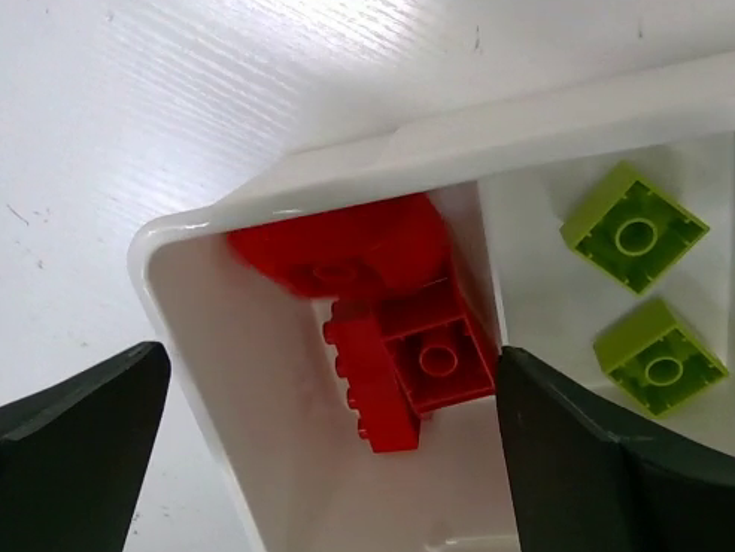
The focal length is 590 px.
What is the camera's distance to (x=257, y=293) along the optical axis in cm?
20.1

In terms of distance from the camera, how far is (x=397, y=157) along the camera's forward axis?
14.3 centimetres

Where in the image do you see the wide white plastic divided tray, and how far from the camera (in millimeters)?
[318,176], 146 millimeters

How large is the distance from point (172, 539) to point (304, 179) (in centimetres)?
27.6

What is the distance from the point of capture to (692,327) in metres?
0.233

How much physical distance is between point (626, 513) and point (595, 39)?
0.559 feet

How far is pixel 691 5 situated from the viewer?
191 mm

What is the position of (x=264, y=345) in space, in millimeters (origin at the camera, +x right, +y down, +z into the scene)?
(-36, 24, 201)

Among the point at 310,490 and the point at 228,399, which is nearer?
the point at 228,399

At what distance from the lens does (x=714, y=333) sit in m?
0.234

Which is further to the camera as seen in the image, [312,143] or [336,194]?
[312,143]

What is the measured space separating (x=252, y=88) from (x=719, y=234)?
179 mm

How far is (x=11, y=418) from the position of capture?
0.093 metres

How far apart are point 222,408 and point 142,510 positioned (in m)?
0.200

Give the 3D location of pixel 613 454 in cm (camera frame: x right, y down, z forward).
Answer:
(3.3, 2.4, 8.0)

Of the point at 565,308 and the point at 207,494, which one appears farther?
the point at 207,494

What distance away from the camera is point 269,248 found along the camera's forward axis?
0.189 metres

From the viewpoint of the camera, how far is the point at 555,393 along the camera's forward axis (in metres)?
0.106
